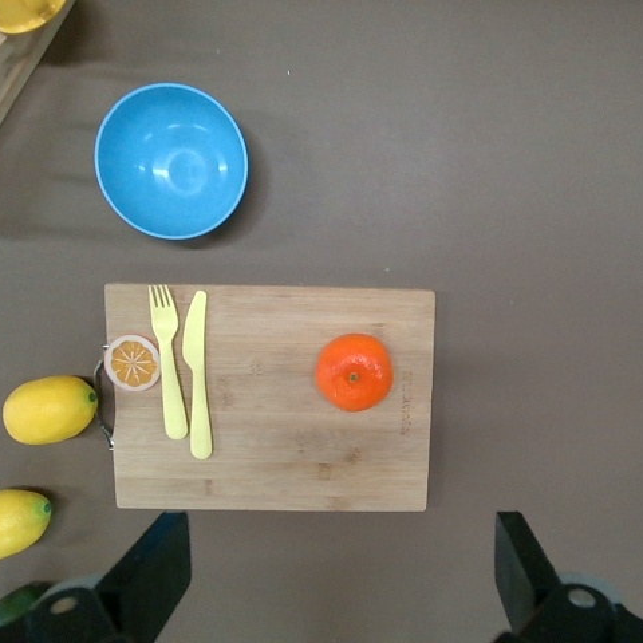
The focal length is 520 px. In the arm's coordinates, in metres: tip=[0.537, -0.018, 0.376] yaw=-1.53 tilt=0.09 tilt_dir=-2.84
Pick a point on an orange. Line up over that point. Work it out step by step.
Orange: at (352, 367)
Spot straight below the gripper: (358, 327)
Offset right in the picture ≈ -0.005 m
Offset up in the picture ≈ -0.027 m
Picture right, in the arm's axes = (cos(yaw), sin(yaw)) = (cos(-1.53), sin(-1.53)) = (0.041, -0.999)
Picture up, in the arm's axes = (-sin(yaw), cos(yaw)) = (0.999, 0.041)
Move = offset right × picture right + offset up × picture up = -0.005 × (0.041, -0.999) + (-0.027) × (0.999, 0.041) = (-0.027, 0.004) m
New position = tip + move = (0.537, -0.018) + (-0.027, 0.004) = (0.510, -0.014) m
Distance to move = √((-0.027)² + 0.004²) = 0.027 m
Lined up already (within 0.02 m)? 0.027 ≥ 0.02, so no
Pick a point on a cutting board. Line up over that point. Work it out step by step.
Cutting board: at (290, 452)
Spot straight below the gripper: (358, 327)
Offset right in the picture ≈ -0.076 m
Offset up in the picture ≈ -0.130 m
Picture right, in the arm's axes = (cos(yaw), sin(yaw)) = (cos(-1.53), sin(-1.53)) = (0.041, -0.999)
Picture up, in the arm's axes = (-sin(yaw), cos(yaw)) = (0.999, 0.041)
Move = offset right × picture right + offset up × picture up = -0.076 × (0.041, -0.999) + (-0.130) × (0.999, 0.041) = (-0.133, 0.071) m
New position = tip + move = (0.537, -0.018) + (-0.133, 0.071) = (0.404, 0.053) m
Distance to move = √((-0.133)² + 0.071²) = 0.151 m
Lined up already (within 0.02 m)? 0.151 ≥ 0.02, so no
